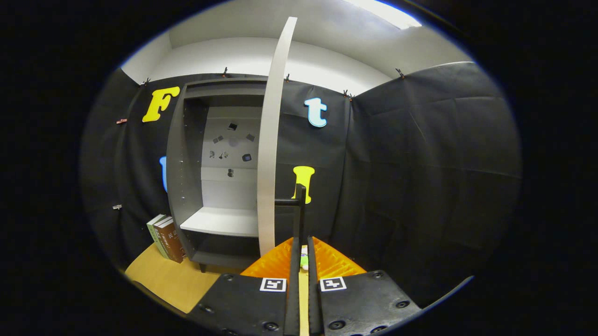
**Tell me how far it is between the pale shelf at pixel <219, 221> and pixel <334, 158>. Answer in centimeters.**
approximately 87.1 centimeters

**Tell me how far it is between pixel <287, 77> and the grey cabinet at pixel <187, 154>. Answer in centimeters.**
approximately 97.7 centimeters

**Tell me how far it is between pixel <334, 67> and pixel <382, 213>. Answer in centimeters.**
approximately 148.3 centimeters

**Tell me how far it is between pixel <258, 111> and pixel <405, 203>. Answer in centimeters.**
approximately 96.7 centimeters

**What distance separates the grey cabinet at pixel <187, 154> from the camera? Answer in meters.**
approximately 0.495 meters

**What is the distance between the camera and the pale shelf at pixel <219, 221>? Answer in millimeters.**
approximately 510 millimeters

